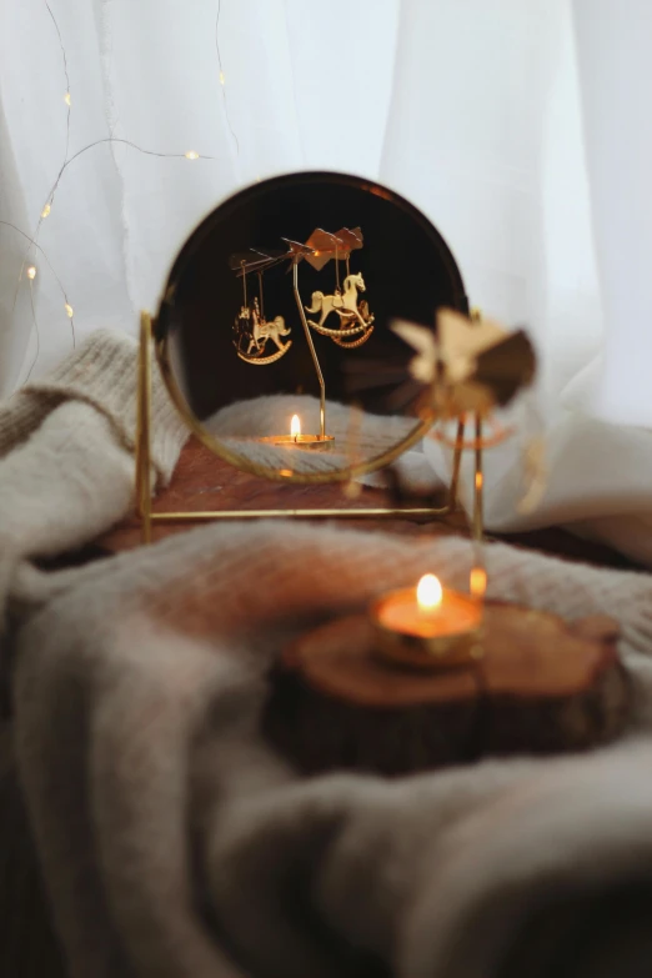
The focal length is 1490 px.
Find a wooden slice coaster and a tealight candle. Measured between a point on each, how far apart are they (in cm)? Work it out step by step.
Wooden slice coaster: pixel (451, 705), depth ≈ 53.6 cm
Tealight candle: pixel (427, 626), depth ≈ 56.3 cm
Gap across the image ≈ 2.7 cm
Depth gap = 56.3 − 53.6 = 2.7 cm
Distance = √(gap across the image² + depth gap²) = √(2.7² + 2.7²) = 3.8 cm
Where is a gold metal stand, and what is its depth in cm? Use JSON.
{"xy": [266, 515], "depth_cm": 72.7}
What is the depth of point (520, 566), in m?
0.653
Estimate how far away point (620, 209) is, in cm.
75.7
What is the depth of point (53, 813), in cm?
56.8
